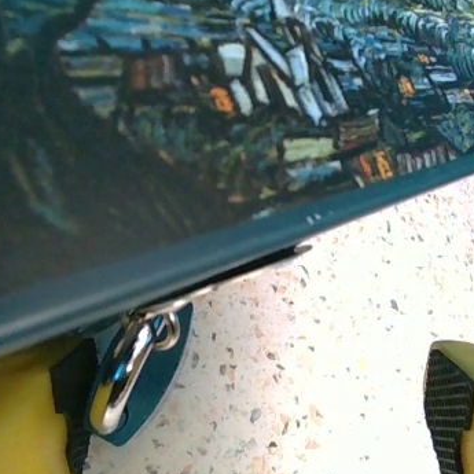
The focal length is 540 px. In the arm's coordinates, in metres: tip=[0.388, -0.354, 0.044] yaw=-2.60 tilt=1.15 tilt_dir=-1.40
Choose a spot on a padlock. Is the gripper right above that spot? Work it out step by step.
Padlock: at (131, 357)
Spot straight below the gripper: (169, 388)
Offset right in the image ~ -0.021 m
Offset up in the image ~ 0.000 m
Image right, in the arm's axes = (cos(yaw), sin(yaw)) = (cos(-2.60), sin(-2.60)) = (-0.857, -0.516)
Image up, in the arm's axes = (-sin(yaw), cos(yaw)) = (0.516, -0.857)
Move = offset right * image right + offset up * image up = -0.021 * (-0.857, -0.516) + 0.000 * (0.516, -0.857) = (0.018, 0.011) m
New position = tip + move = (0.388, -0.354) + (0.018, 0.011) = (0.406, -0.343) m
Length of the move = sqrt(0.018**2 + 0.011**2) = 0.021 m
Lined up (within 0.02 m)? 0.021 >= 0.02, so no
